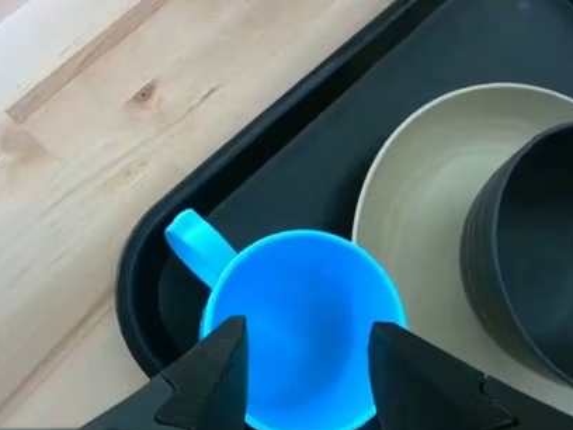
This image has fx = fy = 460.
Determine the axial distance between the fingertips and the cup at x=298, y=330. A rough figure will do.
Around 0.15 m to go.
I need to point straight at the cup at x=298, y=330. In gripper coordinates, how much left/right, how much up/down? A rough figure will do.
Move the gripper 0.01 m right and 0.08 m down.
